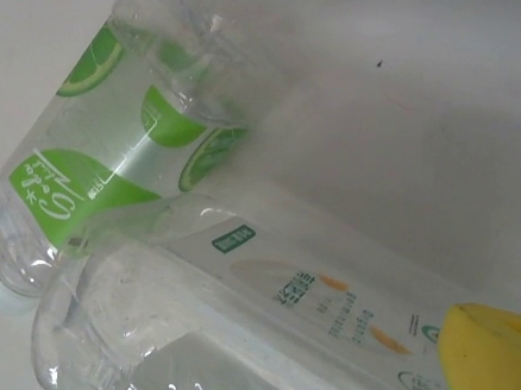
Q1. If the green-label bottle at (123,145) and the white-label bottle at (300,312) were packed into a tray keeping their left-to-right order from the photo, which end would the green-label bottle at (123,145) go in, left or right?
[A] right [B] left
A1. [B] left

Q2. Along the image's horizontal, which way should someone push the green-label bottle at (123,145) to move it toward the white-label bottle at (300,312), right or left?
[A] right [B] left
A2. [A] right

